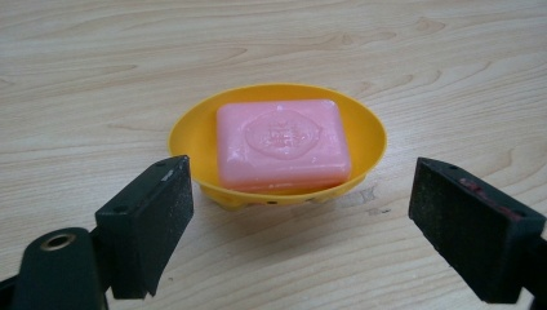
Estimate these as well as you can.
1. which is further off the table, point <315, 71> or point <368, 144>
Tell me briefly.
The one that's higher is point <368, 144>.
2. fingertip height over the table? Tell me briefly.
The fingertips are 9 cm off the table.
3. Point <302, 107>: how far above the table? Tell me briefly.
Measured up from the table, point <302, 107> is at 6 cm.
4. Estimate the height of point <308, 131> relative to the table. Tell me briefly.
Relative to the table, the height of point <308, 131> is 6 cm.
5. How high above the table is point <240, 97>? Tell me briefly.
Measured up from the table, point <240, 97> is at 5 cm.
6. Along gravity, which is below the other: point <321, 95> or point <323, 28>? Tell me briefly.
The one that's lower is point <323, 28>.
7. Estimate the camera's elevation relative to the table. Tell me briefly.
The lens's height over the table is 19 cm.
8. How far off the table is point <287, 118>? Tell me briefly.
Measured up from the table, point <287, 118> is at 6 cm.
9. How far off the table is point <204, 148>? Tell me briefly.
Relative to the table, the height of point <204, 148> is 3 cm.
